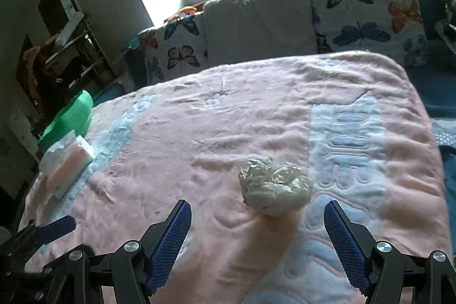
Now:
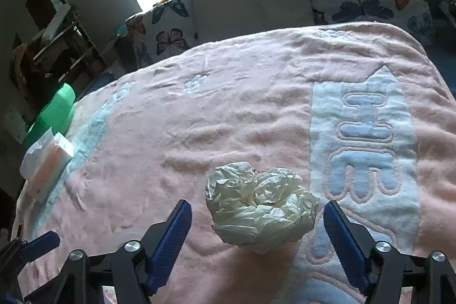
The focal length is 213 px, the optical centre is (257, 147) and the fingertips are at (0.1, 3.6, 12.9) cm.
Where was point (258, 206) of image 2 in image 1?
[275, 184]
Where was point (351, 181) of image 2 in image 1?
[337, 174]
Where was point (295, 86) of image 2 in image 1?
[298, 107]
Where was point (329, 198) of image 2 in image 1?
[321, 186]
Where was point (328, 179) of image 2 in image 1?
[320, 173]
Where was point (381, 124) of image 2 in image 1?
[361, 135]
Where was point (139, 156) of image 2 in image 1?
[169, 158]
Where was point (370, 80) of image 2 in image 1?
[356, 102]
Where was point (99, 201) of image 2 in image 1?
[131, 193]
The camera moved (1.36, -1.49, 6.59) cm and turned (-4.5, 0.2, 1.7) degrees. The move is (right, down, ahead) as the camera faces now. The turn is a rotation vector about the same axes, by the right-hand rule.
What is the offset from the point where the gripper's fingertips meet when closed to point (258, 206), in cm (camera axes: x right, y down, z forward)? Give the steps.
Same point in image 1: (275, 184)
Lens distortion: small
Corrected for the turn = (275, 184) rotated by (4.5, -0.2, -1.7) degrees = (275, 166)
Shift in y = 166 − 206 = -40 px
Pixels from centre = 166 − 147 = 19 px
Depth = (focal length × move down − pixels from centre × move ahead) ÷ shift = (213 × (-1.49) − 19 × 6.59) ÷ (-40) = (-317.37 − 125.21) ÷ (-40) = -442.58 ÷ (-40) = 11.1 cm
Right of the camera = (x − centre x) × depth ÷ focal length = (258 − 257) × 11.1 ÷ 213 = 0.1 cm
Down from the camera = (y − centre y) × depth ÷ focal length = (206 − 147) × 11.1 ÷ 213 = 3.1 cm
From the fingertips = (right, down, depth) − fingertips = (0.1, 3.1, 11.1) − (0.1, 3.6, 12.9) = (0.0, -0.5, -1.8) cm
Between the fingers? yes
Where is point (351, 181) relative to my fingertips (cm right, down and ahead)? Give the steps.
Same point in image 1: (337, 174)
Lens distortion: small
Corrected for the turn = (337, 174) rotated by (4.5, -0.2, -1.7) degrees = (336, 155)
Shift in y = 155 − 181 = -26 px
Pixels from centre = 155 − 147 = 8 px
Depth = (focal length × move down − pixels from centre × move ahead) ÷ shift = (213 × (-1.49) − 8 × 6.59) ÷ (-26) = (-317.37 − 52.72) ÷ (-26) = -370.09 ÷ (-26) = 14.2 cm
Right of the camera ≈ 6.8 cm
Down from the camera ≈ 2.4 cm
From the fingertips = (right, down, depth) − fingertips = (6.8, 2.4, 14.2) − (0.1, 3.6, 12.9) = (6.7, -1.2, 1.3) cm
Between the fingers? no
